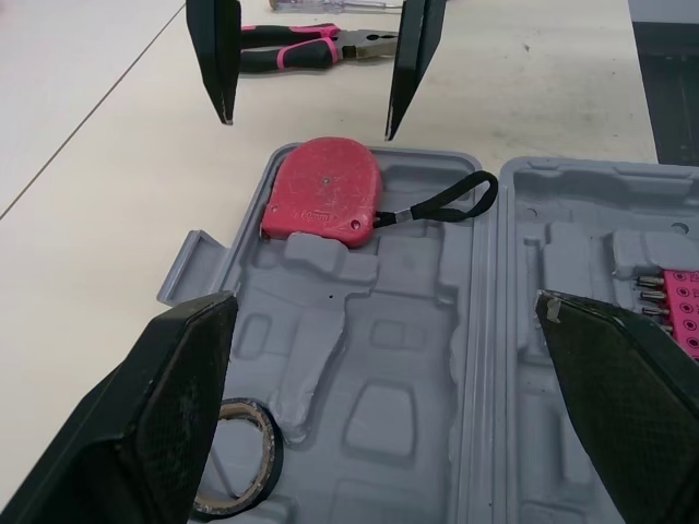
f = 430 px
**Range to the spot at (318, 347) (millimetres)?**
Around 187 millimetres

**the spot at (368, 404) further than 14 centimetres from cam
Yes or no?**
Yes

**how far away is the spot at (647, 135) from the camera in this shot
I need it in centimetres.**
Around 24.9 centimetres

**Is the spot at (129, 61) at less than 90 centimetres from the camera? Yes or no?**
Yes

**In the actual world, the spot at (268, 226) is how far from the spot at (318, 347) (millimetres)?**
Around 72 millimetres

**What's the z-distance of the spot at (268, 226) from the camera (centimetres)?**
Around 22.3 centimetres

